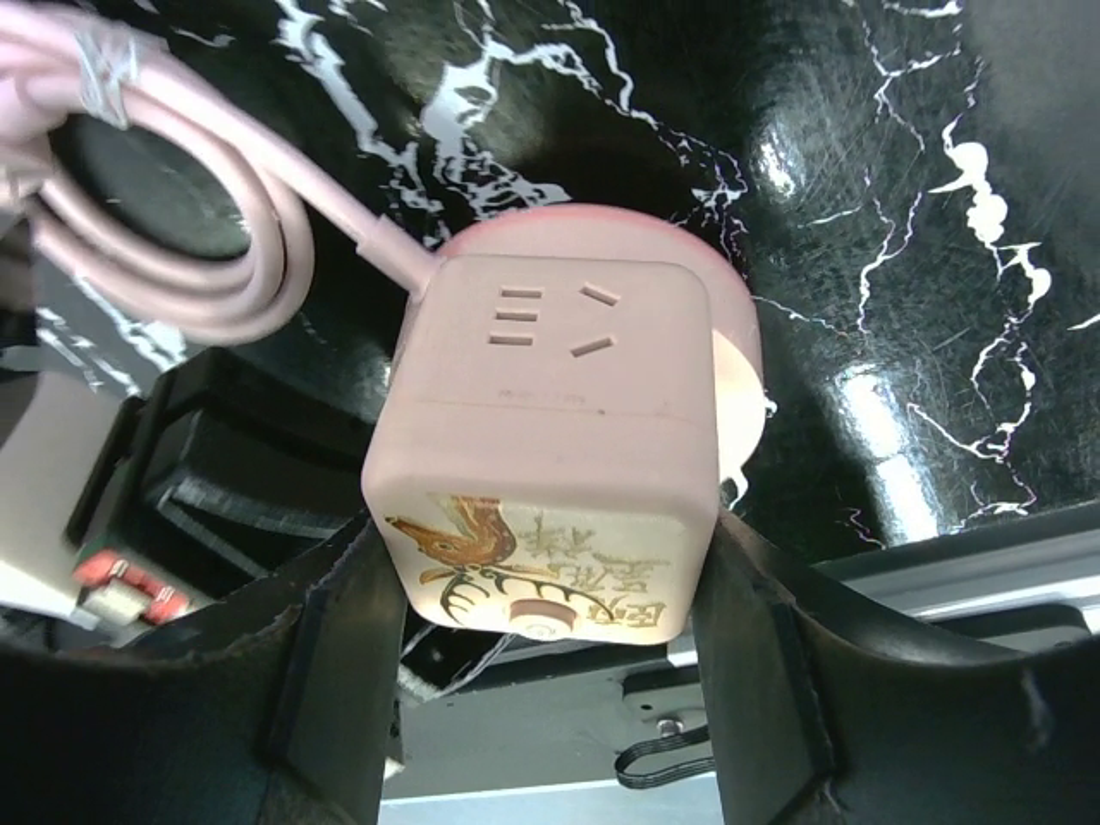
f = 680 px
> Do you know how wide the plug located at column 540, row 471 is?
5.8 centimetres
